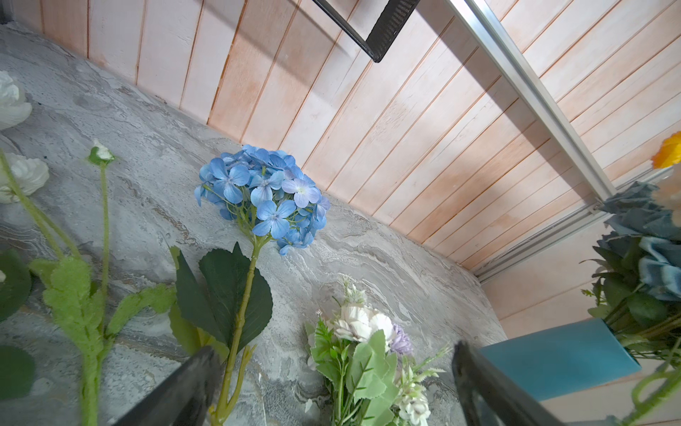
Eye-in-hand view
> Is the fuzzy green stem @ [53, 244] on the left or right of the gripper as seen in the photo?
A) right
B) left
B)
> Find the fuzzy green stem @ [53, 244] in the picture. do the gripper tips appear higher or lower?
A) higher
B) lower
B)
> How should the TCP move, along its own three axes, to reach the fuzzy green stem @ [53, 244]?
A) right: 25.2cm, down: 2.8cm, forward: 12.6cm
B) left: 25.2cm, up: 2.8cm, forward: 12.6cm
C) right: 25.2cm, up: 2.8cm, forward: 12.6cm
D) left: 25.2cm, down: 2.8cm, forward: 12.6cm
D)
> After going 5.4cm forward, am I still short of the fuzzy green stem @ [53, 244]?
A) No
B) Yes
B)
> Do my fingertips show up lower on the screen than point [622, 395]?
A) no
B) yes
A)
